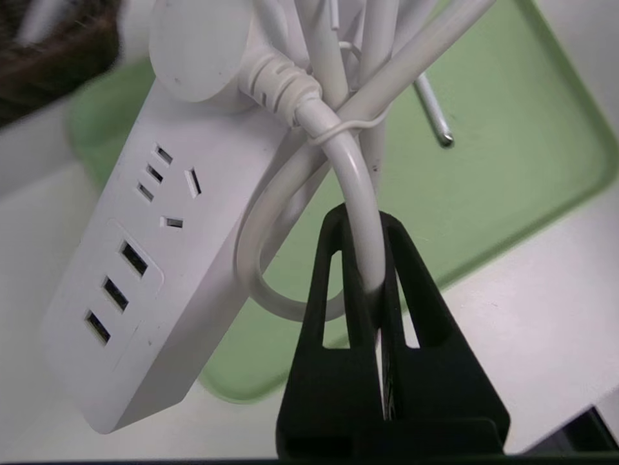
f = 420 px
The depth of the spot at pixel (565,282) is 0.325 metres.
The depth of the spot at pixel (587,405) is 0.316 metres.
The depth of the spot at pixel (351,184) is 0.120 metres.
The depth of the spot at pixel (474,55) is 0.342 metres.
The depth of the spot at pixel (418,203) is 0.328 metres.
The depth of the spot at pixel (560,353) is 0.319 metres.
